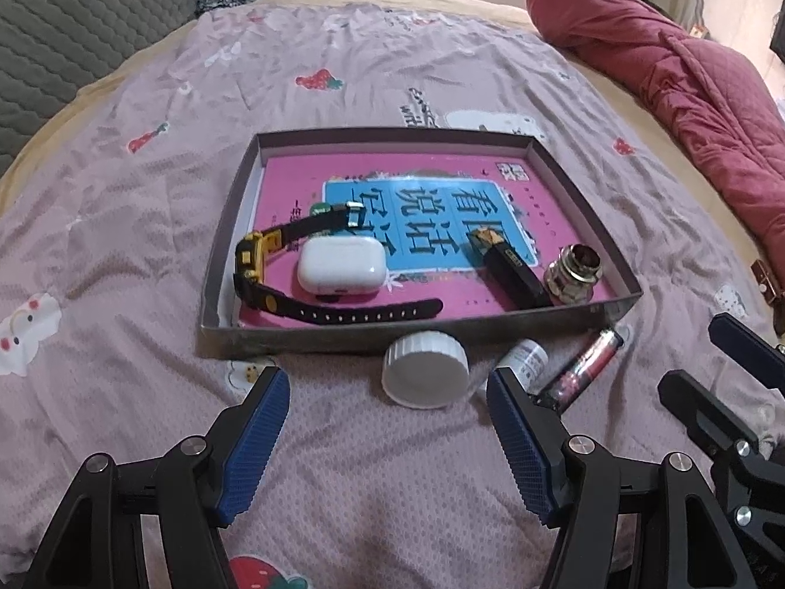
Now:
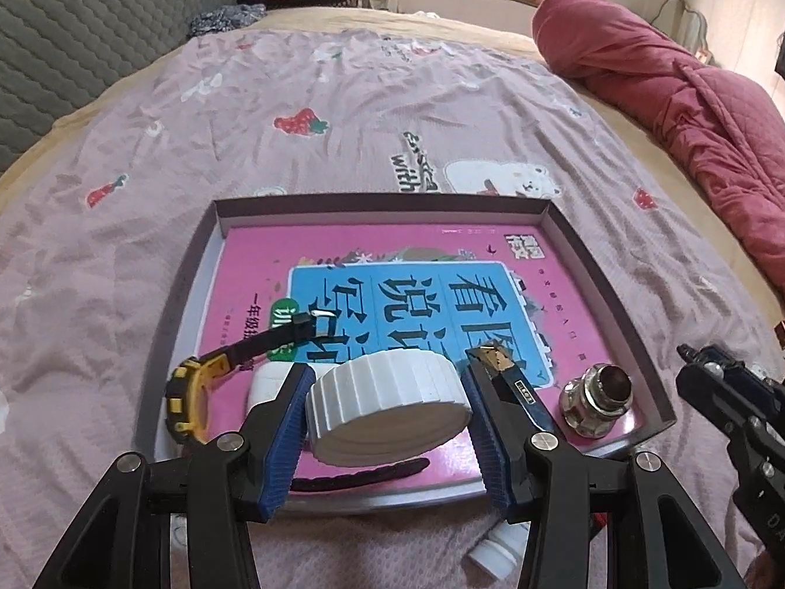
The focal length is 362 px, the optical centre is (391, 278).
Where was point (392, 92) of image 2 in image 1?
[397, 56]
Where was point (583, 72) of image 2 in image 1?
[573, 41]
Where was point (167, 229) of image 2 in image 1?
[213, 160]
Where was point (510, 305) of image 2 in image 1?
[500, 210]
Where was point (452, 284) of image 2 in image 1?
[454, 193]
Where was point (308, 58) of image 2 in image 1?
[318, 28]
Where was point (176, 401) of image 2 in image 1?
[246, 254]
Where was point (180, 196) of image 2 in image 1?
[220, 136]
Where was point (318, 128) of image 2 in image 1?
[334, 85]
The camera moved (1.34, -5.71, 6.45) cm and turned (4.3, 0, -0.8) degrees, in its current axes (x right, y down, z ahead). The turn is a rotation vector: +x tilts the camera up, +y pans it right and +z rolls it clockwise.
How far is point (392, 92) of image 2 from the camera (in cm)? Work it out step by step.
Same point in image 1: (397, 56)
Lens distortion: too large to triangulate
Depth ≈ 50.9 cm
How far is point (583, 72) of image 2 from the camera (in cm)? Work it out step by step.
Same point in image 1: (573, 41)
Lens distortion: too large to triangulate
Depth ≈ 79.6 cm
